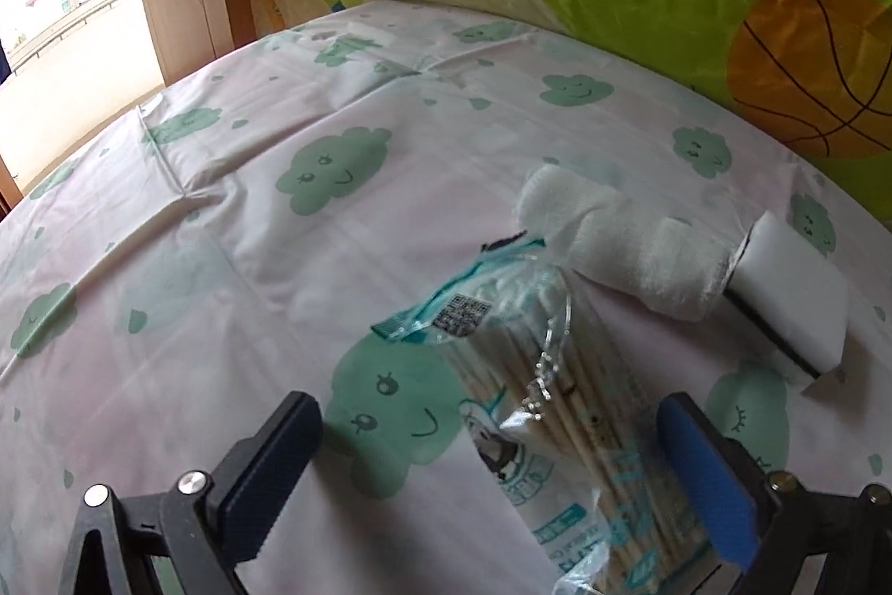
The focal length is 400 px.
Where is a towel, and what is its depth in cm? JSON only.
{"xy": [599, 234], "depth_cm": 13.0}
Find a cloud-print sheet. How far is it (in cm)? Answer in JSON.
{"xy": [211, 261], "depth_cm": 14.0}
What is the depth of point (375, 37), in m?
0.29
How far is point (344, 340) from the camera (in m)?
0.13
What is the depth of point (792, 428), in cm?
11.6
